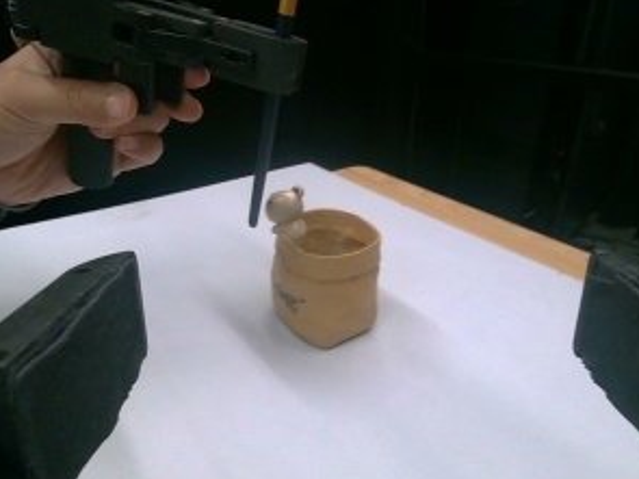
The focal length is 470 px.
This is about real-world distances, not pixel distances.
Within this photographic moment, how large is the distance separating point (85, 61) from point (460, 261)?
0.356 meters

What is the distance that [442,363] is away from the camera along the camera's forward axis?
1.073 ft

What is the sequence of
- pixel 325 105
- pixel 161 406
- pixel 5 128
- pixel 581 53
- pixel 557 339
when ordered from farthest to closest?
pixel 581 53, pixel 325 105, pixel 557 339, pixel 161 406, pixel 5 128

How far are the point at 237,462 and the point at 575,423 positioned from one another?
0.653 feet

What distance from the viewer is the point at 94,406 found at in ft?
0.240

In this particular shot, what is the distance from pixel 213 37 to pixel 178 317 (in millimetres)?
228

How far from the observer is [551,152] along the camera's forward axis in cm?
155.2

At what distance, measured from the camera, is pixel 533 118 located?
56.76 inches

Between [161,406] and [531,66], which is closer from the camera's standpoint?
[161,406]

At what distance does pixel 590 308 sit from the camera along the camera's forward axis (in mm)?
87

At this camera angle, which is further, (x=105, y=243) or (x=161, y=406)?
(x=105, y=243)

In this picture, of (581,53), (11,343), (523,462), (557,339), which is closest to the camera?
(11,343)

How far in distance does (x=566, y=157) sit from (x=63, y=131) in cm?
155.5

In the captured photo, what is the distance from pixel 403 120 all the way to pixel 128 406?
137.6 centimetres

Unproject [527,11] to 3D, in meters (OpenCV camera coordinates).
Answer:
(0.612, -0.671, 1.382)

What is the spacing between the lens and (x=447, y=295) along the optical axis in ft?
1.312

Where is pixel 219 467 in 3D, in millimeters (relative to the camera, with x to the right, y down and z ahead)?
(-53, 122, 252)

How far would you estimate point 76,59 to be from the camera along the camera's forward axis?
22.3 centimetres

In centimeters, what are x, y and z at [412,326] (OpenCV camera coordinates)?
(7.1, 6.7, 36.3)

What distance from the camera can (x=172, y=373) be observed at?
1.028 ft

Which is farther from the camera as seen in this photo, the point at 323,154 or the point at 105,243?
the point at 323,154

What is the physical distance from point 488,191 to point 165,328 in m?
1.412

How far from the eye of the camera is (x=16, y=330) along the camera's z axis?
6.3 cm
